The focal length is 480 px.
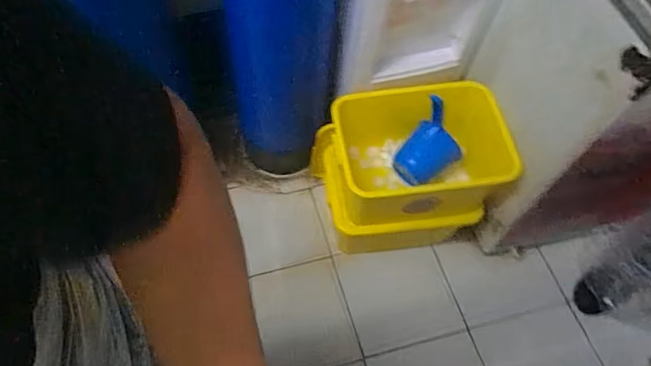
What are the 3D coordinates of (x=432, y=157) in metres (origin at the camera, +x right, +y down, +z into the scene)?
(0.276, -0.065, 1.271)

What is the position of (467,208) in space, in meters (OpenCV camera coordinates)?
(0.364, 0.067, 1.263)

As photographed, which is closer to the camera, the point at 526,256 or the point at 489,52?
the point at 489,52

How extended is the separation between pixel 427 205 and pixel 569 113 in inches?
14.51

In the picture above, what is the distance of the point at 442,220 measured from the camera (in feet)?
4.245

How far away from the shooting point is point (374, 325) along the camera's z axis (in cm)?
142.9

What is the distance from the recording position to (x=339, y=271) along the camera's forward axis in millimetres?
1483

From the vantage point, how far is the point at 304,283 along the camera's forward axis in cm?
146.8

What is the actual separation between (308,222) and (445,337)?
0.571 metres

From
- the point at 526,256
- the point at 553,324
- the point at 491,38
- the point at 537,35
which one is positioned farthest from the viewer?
the point at 526,256

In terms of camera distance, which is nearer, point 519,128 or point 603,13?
point 603,13

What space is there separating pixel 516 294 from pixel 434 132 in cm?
59.7

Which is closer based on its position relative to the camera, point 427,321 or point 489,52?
point 489,52

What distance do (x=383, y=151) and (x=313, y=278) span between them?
1.489 feet

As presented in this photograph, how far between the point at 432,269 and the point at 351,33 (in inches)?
30.13

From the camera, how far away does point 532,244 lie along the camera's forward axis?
1551 mm

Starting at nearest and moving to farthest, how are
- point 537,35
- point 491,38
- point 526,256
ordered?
1. point 537,35
2. point 491,38
3. point 526,256

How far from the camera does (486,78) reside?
1217 millimetres

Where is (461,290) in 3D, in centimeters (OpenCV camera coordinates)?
(42.4, 34.1, 153.5)

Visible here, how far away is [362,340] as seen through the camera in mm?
1403

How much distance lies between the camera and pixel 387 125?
1302 mm

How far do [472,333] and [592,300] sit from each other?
0.378 m

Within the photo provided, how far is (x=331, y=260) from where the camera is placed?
149.5cm
